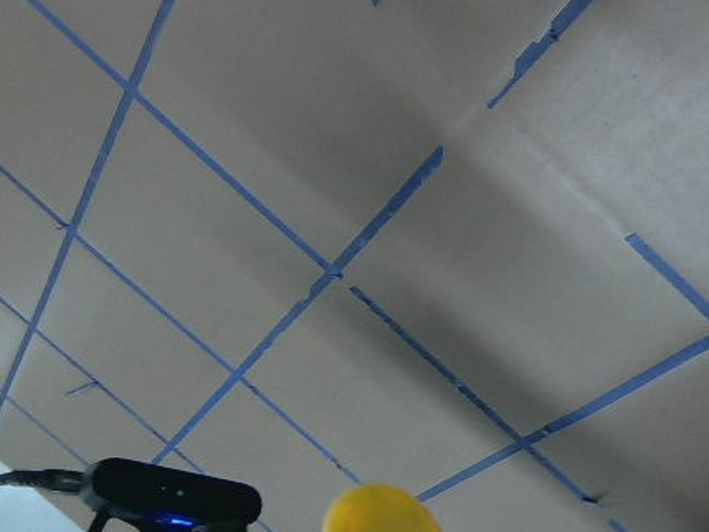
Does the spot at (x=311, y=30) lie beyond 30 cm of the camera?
yes
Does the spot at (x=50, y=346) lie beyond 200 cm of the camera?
no
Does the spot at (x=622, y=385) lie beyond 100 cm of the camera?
no
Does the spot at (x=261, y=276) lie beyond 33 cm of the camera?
yes
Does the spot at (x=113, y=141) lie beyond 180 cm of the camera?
no
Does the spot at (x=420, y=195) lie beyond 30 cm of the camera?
yes
